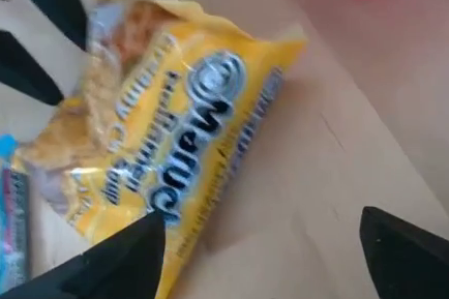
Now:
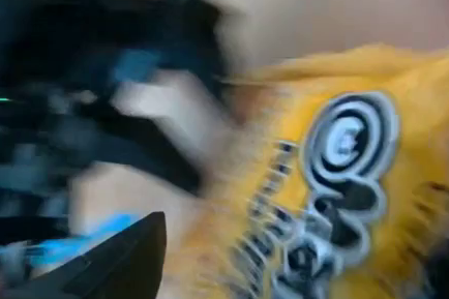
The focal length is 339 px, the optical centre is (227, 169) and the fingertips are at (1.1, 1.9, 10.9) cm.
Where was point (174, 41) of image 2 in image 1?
out of view
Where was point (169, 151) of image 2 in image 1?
[31, 65]
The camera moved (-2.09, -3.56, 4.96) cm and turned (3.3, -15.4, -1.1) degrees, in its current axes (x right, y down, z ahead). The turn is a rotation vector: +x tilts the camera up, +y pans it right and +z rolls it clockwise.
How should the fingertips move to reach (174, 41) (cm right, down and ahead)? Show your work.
Match in image 1: out of view, so can't triangulate
Depth ≈ 14.7 cm
Right of the camera = (x - centre x) * depth / focal length = (174 - 227) * 14.7 / 339 = -2.3 cm
Down from the camera = (y - centre y) * depth / focal length = (41 - 169) * 14.7 / 339 = -5.6 cm
From the fingertips = (right, down, depth) - fingertips = (-2.3, -5.6, 14.7) - (1.1, 1.9, 10.9) = (-3.4, -7.5, 3.8) cm
Between the fingers? no
